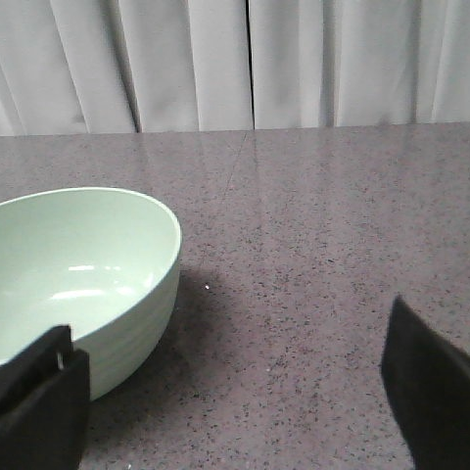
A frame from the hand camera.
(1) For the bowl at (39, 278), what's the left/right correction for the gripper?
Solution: Roughly 15.9 centimetres left for the bowl at (39, 278).
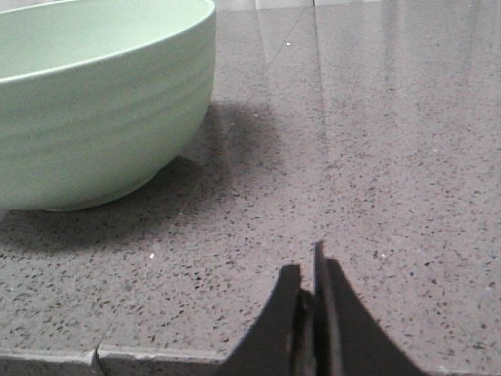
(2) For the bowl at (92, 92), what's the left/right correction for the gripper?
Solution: Roughly 9.5 centimetres left for the bowl at (92, 92).
